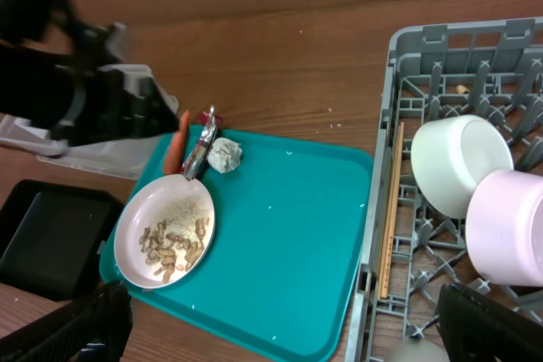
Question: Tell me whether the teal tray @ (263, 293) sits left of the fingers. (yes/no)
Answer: yes

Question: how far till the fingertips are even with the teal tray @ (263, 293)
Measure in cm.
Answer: roughly 26.9cm

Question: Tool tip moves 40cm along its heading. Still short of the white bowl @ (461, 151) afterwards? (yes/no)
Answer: no

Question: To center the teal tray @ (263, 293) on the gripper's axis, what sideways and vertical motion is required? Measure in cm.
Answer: left by 3.0cm, down by 25.5cm

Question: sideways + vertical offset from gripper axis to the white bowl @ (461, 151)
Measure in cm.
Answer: right by 17.4cm, down by 3.8cm

